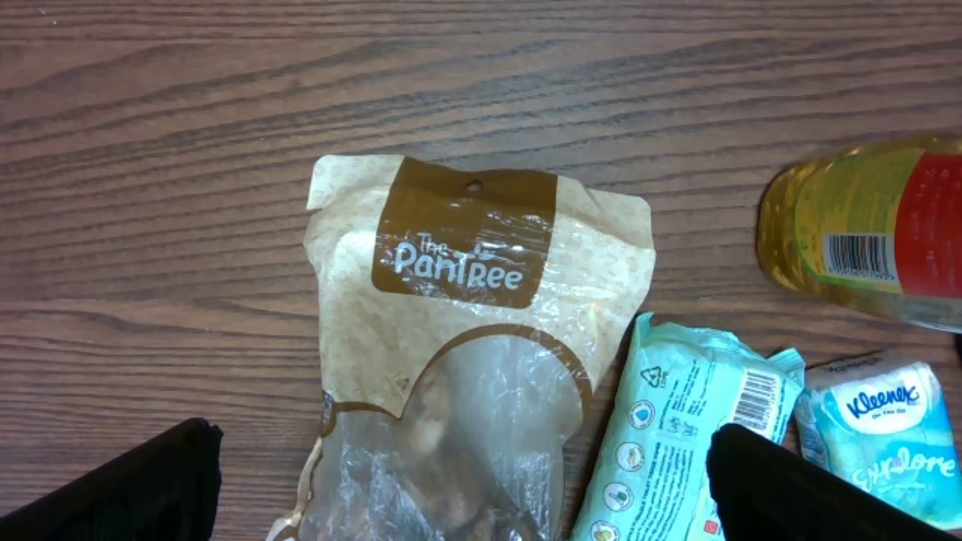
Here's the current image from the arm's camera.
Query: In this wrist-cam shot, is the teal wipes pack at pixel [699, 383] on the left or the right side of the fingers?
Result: right
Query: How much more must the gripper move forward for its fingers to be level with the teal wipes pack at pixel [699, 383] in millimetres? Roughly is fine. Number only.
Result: 101
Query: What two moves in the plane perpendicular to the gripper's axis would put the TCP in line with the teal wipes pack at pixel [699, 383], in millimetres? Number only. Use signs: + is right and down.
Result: (97, 63)
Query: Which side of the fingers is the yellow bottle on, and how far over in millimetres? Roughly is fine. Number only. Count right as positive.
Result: 130
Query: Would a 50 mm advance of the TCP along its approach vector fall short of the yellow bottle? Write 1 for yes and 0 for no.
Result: 1
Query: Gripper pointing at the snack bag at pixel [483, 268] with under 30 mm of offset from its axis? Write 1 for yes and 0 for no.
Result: 1
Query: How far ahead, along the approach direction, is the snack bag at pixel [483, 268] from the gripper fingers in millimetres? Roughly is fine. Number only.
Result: 111
